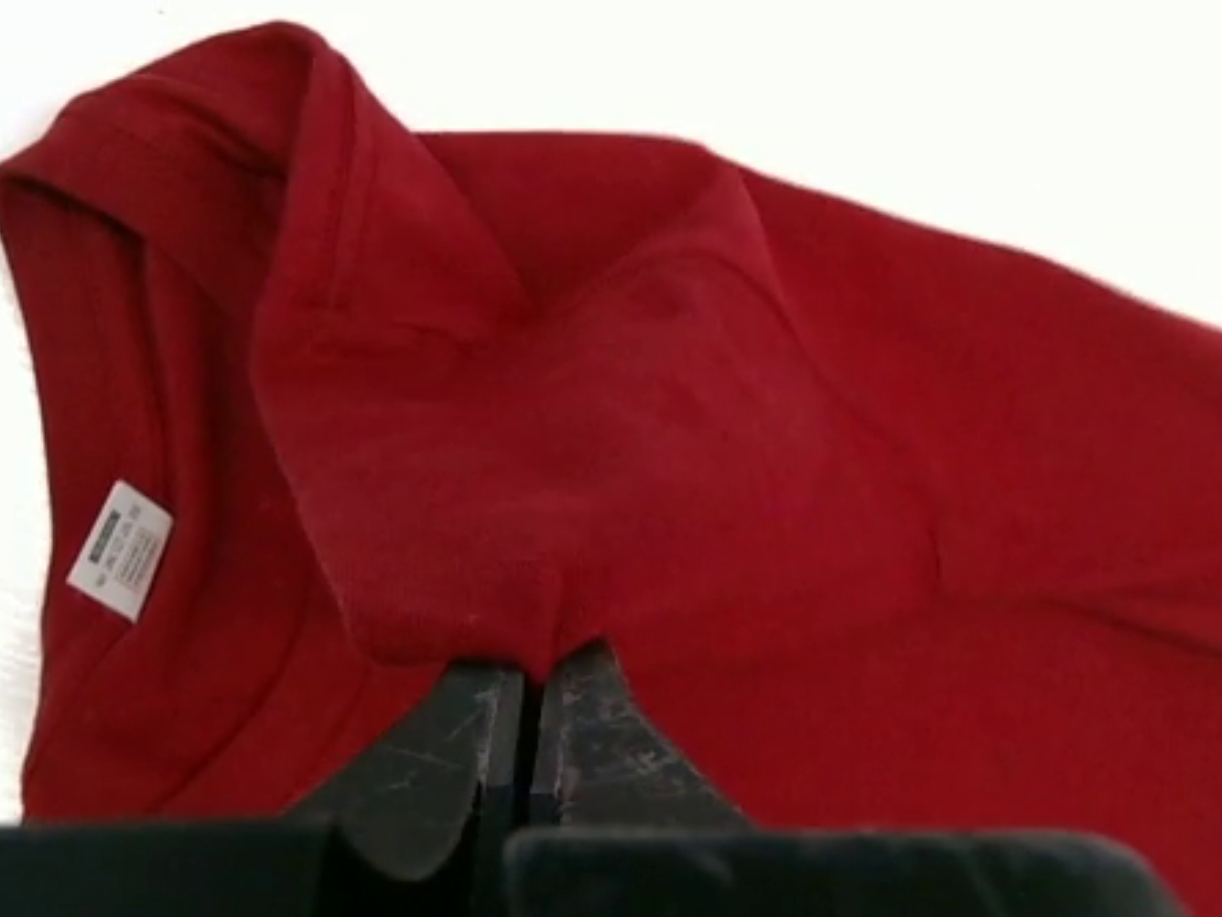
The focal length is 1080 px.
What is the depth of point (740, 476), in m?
0.230
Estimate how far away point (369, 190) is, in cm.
24.0
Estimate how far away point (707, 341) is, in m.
0.242
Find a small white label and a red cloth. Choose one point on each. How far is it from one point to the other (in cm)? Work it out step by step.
Small white label: at (124, 550), depth ≈ 23.8 cm
Red cloth: at (948, 536), depth ≈ 27.5 cm
Gap in the image plane ≈ 19.5 cm
Depth gap = 27.5 − 23.8 = 3.7 cm
Total distance = √(gap in the image plane² + depth gap²) = √(19.5² + 3.7²) = 19.8 cm
